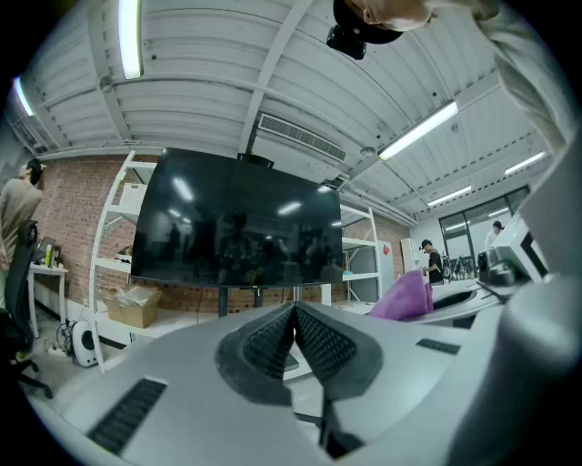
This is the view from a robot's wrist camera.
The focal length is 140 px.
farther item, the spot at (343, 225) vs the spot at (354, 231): the spot at (354, 231)
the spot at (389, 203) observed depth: 3.22 meters
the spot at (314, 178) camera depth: 2.11 meters
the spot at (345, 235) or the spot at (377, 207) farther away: the spot at (377, 207)
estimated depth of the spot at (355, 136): 1.58 meters
